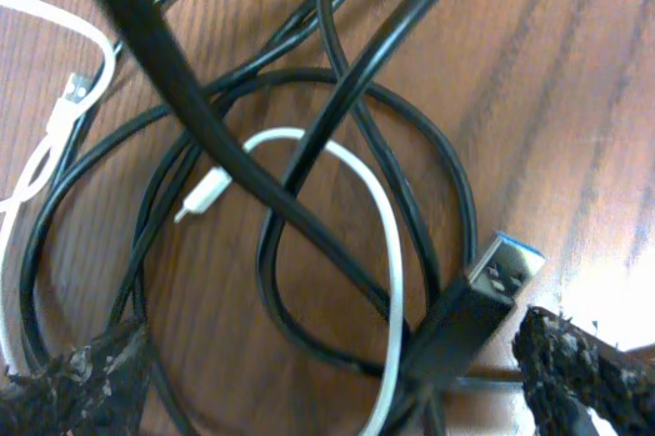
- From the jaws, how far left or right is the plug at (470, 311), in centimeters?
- The left/right displacement of the plug at (470, 311) relative to the tool tip is 4 cm to the right.
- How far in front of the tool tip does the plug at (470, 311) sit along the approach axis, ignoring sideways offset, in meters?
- The forward distance from the fingertips along the approach axis to the plug at (470, 311) is 0.01 m.
